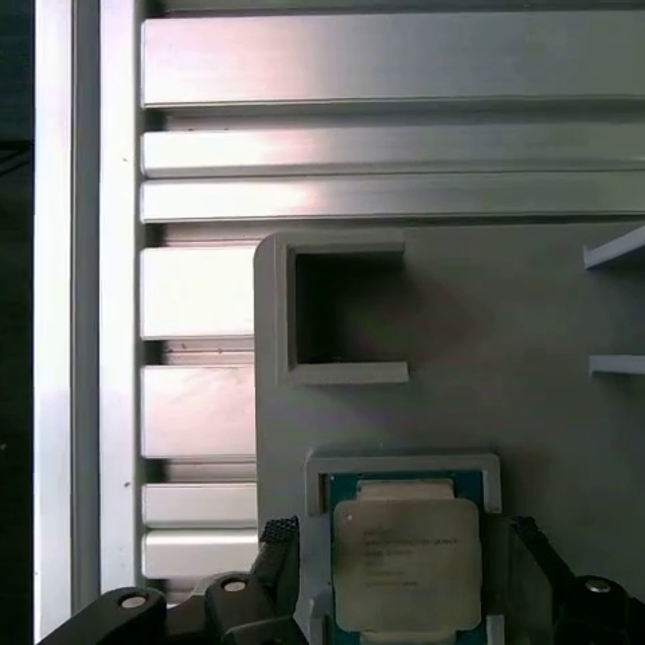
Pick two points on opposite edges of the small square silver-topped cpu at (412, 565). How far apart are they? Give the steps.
True size ≈ 4.3 cm
Endpoints: (333, 565), (480, 565)
Apparent size = 480 − 333 = 147 px
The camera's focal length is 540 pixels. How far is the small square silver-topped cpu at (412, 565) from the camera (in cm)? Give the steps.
Distance from the camera = focal length × true size ÷ apparent size = 540 × 4.3 ÷ 147 = 15.8 cm
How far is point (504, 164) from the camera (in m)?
0.181
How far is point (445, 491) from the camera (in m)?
0.157
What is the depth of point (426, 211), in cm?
18.0
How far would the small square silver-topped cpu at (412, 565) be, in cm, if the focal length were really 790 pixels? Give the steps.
Distance from the camera = focal length × true size ÷ apparent size = 790 × 4.3 ÷ 147 = 23.1 cm
